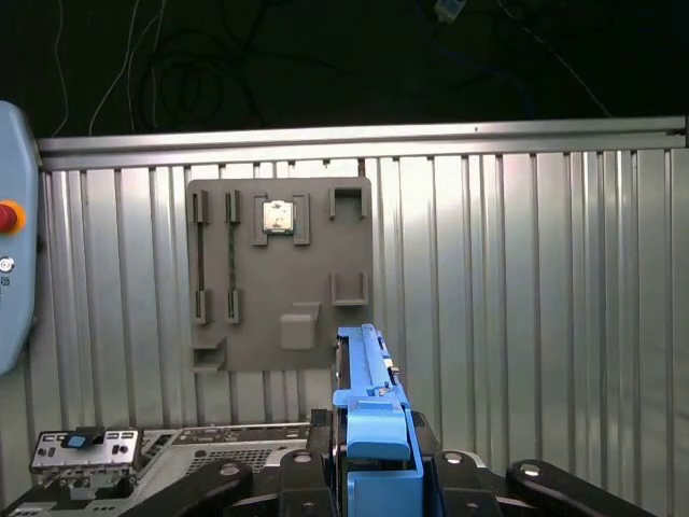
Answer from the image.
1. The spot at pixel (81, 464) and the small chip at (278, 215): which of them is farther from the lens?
The farther one is the small chip at (278, 215).
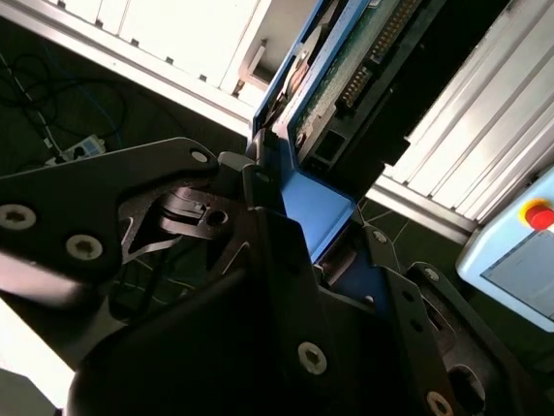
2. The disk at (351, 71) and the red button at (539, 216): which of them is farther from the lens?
The farther one is the red button.
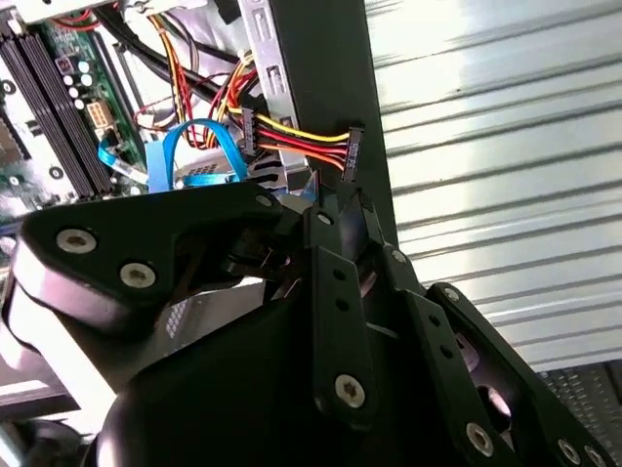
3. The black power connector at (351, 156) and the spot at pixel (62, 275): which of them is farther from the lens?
The farther one is the black power connector at (351, 156).
